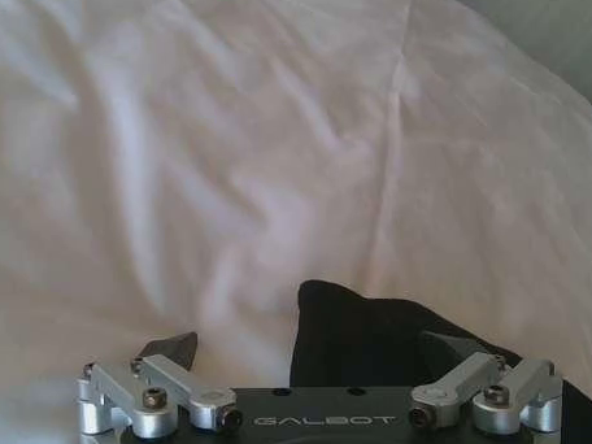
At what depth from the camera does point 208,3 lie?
0.441 metres

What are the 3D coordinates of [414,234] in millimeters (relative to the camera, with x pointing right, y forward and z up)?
(74, 321, -8)

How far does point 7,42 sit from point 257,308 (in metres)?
0.197

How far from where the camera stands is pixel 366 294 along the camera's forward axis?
0.867 ft

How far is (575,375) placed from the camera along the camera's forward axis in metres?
0.327

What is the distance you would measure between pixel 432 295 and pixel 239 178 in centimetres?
12.7

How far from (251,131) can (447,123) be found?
0.272 metres

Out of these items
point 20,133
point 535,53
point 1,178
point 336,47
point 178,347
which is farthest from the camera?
point 535,53

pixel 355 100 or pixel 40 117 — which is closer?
pixel 40 117

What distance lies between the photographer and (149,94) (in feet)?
0.992

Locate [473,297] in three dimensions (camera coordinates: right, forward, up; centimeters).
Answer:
(10.8, 31.4, -4.6)

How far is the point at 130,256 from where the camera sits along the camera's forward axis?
21.0cm

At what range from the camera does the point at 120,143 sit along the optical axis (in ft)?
0.852

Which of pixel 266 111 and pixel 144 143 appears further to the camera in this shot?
pixel 266 111

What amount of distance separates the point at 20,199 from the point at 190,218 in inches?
2.98

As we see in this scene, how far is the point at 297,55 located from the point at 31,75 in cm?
25.2

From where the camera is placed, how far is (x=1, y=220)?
0.617ft

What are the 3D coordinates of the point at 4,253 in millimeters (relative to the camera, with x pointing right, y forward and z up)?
(-104, 178, -11)

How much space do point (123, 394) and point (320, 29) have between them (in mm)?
491

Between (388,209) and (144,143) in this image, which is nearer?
(144,143)

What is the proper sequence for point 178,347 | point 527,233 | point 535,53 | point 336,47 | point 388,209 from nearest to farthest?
point 178,347
point 388,209
point 527,233
point 336,47
point 535,53

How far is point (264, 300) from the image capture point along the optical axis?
0.759 feet

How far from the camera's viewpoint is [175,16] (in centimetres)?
39.0
